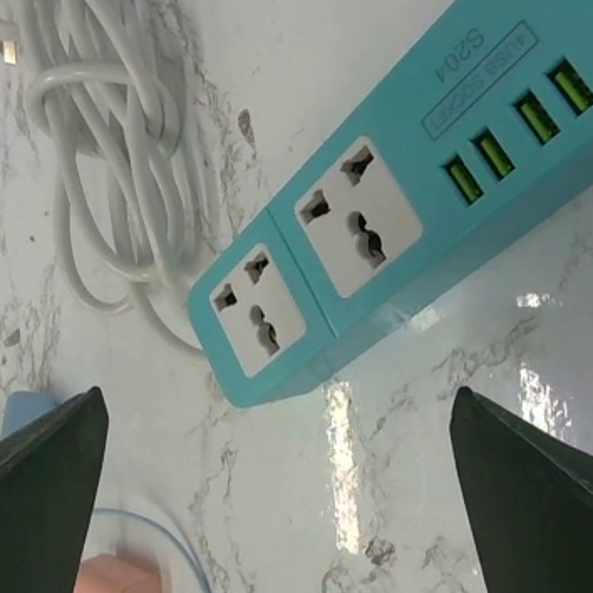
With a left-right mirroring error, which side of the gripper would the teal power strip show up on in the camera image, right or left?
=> left
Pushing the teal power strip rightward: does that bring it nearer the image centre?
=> no
